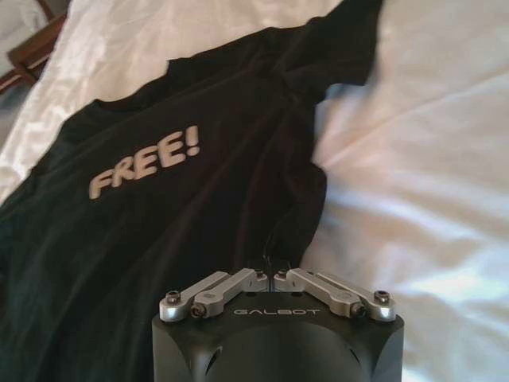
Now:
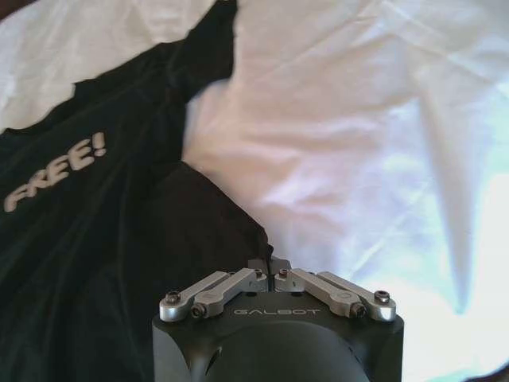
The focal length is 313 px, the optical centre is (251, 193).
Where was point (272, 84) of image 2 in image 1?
[434, 119]
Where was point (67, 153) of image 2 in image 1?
[156, 144]
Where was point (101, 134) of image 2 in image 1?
[195, 129]
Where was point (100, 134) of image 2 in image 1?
[195, 128]
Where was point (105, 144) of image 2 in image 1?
[199, 142]
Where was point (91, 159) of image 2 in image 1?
[183, 157]
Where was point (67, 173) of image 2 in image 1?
[155, 169]
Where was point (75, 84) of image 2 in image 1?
[169, 61]
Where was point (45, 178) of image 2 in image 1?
[132, 168]
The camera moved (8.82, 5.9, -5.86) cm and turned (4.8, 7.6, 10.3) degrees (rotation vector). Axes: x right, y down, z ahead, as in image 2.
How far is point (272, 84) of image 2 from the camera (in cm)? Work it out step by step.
Same point in image 1: (434, 119)
Lens distortion: small
Without the rotation = (434, 119) rotated by (-4.8, -7.6, -10.3) degrees = (367, 124)
Parallax in x = 367 - 272 = 95 px
Pixels from centre = 367 - 251 = 116 px
Depth = (focal length × move right - pixels from centre × move ahead) / parallax = (313 × 8.82 - 116 × (-5.86)) / 95 = (2760.66 - (-679.76)) / 95 = 3440.42 / 95 = 36.2 cm
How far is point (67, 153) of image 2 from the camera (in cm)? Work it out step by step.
Same point in image 1: (156, 144)
Lens distortion: small
Without the rotation = (156, 144) rotated by (-4.8, -7.6, -10.3) degrees = (104, 191)
Parallax in y = 191 - 153 = 38 px
Pixels from centre = 191 - 193 = -2 px
Depth = (focal length × move down - pixels from centre × move ahead) / parallax = (313 × 5.9 - (-2) × (-5.86)) / 38 = (1846.7 - 11.72) / 38 = 1834.98 / 38 = 48.3 cm
